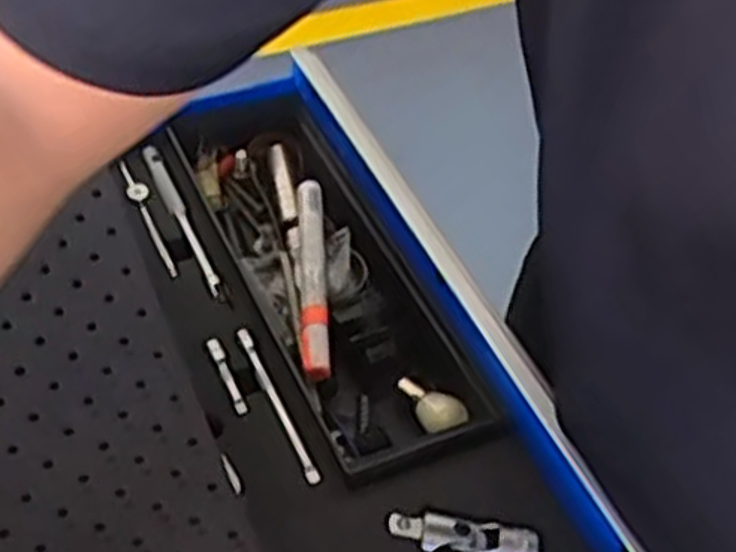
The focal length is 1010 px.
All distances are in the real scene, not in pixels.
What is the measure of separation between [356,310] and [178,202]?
128 millimetres

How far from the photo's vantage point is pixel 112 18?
271 millimetres

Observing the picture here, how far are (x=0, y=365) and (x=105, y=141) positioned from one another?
13.7 centimetres

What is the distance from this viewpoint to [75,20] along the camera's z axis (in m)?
0.273

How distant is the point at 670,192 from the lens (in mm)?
284

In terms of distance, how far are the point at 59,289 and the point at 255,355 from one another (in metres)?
0.137

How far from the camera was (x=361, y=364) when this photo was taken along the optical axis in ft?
1.858

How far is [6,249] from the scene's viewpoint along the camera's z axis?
326 millimetres

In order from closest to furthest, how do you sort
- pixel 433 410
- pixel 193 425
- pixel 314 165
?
pixel 193 425
pixel 433 410
pixel 314 165

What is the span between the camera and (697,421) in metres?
0.362

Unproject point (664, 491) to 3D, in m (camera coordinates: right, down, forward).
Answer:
(0.117, 0.085, 0.406)

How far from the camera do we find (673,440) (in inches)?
14.98

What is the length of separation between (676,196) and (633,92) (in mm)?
37

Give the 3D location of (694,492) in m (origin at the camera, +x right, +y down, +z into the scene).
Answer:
(0.123, 0.082, 0.390)

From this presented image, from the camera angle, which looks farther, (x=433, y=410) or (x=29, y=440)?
(x=433, y=410)

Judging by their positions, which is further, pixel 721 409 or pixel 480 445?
pixel 480 445

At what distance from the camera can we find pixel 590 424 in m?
0.423

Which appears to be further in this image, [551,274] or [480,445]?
[480,445]

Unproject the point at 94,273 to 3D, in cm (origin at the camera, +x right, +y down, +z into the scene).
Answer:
(-12.2, -0.1, 44.5)

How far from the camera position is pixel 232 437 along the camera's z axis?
509 mm

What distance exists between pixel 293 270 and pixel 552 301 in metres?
0.254

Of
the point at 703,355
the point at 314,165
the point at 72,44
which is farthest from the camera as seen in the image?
the point at 314,165

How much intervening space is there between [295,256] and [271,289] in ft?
0.086
